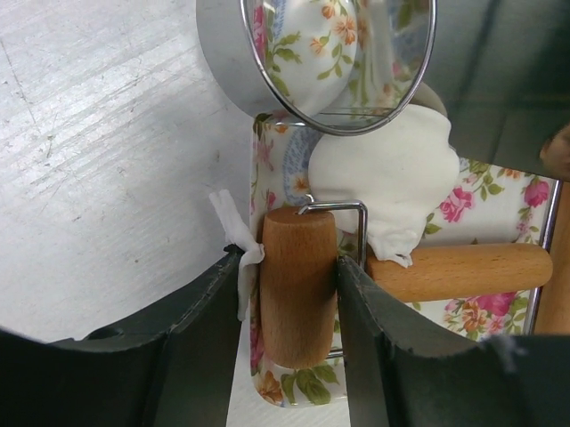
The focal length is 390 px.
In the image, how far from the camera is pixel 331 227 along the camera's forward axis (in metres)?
0.14

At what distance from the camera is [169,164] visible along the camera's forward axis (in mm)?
149

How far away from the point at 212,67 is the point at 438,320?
0.16 m

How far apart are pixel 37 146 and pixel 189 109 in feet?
0.17

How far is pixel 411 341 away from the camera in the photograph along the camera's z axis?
0.225 ft

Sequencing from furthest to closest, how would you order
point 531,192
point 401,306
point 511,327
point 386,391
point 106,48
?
point 511,327 → point 531,192 → point 106,48 → point 401,306 → point 386,391

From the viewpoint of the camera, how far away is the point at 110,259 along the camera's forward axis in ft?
0.50

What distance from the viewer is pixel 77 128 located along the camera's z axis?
139mm

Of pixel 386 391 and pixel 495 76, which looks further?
pixel 495 76

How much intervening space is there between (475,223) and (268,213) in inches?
4.20

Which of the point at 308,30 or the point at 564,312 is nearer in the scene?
the point at 308,30

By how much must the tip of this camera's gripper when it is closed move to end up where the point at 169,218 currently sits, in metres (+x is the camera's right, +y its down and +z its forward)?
(-0.047, -0.017, 0.005)

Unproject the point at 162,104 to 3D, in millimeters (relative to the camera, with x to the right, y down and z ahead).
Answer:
(-45, -40, 143)

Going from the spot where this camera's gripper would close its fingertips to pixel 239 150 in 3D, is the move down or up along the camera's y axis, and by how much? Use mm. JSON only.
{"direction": "up", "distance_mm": 44}

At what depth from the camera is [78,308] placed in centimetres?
15.5

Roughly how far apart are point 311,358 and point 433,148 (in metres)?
0.10

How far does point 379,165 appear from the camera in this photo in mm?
153

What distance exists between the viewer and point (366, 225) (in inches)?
6.30

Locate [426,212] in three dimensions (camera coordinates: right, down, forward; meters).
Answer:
(0.061, -0.001, 0.164)

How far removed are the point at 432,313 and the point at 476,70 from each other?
11.8 centimetres

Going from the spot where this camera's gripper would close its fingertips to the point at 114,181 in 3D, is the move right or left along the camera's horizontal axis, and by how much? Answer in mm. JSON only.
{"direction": "left", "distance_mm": 65}

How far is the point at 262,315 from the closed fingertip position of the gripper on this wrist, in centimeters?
2.5

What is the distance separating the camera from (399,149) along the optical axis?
0.495ft

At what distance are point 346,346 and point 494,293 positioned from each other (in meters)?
0.10

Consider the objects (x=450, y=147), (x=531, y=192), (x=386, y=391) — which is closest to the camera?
(x=386, y=391)

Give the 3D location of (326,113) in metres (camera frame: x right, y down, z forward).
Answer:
(0.017, -0.040, 0.155)

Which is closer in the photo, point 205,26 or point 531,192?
point 205,26
